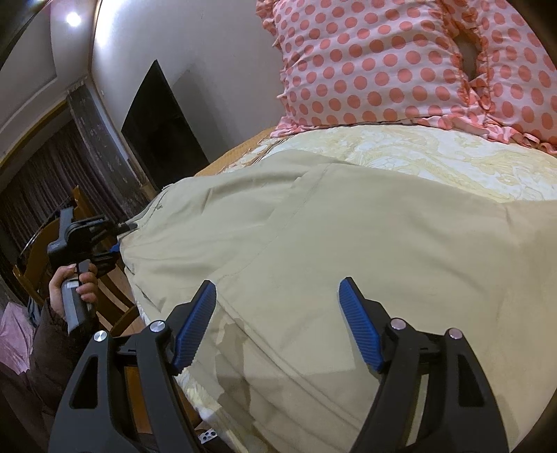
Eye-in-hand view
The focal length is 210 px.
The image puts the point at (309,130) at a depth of 0.474 m.
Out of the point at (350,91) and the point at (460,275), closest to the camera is the point at (460,275).
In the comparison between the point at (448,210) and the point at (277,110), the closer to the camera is the point at (448,210).
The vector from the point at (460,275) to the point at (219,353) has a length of 0.161 m.
